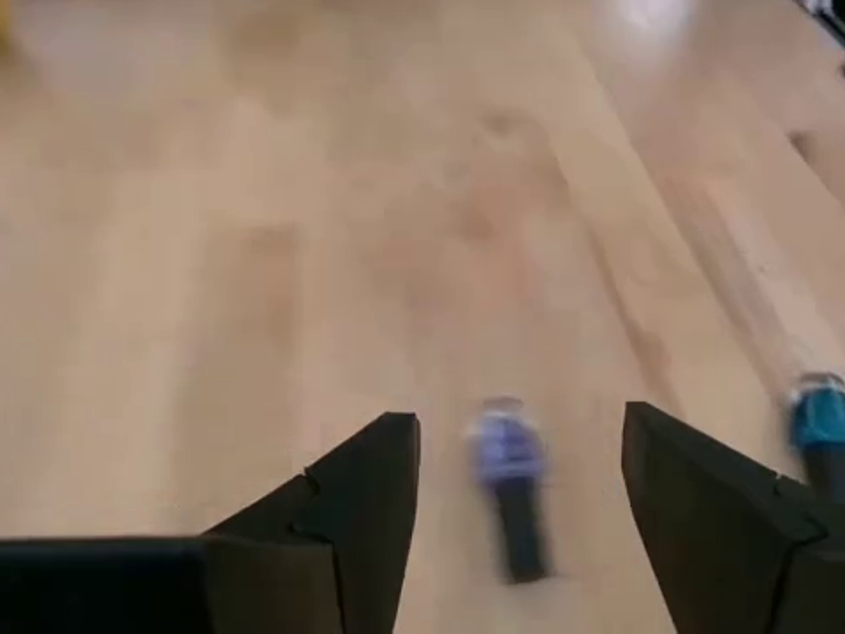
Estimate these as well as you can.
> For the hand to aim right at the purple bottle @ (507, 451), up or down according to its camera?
To face the purple bottle @ (507, 451) head-on, the arm should shift in its camera frame down.
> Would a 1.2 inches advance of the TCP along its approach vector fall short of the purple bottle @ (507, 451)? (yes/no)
yes
